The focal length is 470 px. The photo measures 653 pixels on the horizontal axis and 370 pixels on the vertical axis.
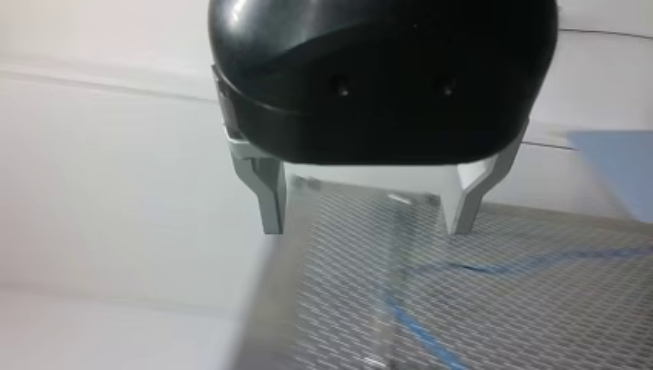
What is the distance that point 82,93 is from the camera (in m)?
1.265

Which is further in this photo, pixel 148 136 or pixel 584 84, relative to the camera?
pixel 584 84

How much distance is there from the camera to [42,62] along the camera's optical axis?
139.5 centimetres

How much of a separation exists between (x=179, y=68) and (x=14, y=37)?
535 millimetres

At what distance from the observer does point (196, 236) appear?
4.392 feet

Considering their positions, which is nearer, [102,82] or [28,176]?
[102,82]

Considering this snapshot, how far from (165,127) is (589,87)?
124.7cm

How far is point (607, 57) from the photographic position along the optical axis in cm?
138.3

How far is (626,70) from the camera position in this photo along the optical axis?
138.6 centimetres

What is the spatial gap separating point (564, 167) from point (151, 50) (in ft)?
4.120

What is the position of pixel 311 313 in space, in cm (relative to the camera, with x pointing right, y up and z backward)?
(-2.0, -11.5, -47.1)

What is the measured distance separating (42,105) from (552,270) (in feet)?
4.321

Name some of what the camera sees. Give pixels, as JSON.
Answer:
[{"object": "cable", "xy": [419, 336]}]

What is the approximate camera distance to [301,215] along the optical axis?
2.283 feet

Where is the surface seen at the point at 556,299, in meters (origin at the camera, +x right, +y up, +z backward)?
(0.266, -0.118, -0.556)

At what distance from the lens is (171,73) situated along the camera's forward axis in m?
1.467

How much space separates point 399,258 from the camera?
1.992 feet

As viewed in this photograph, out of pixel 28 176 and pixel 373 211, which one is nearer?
pixel 373 211
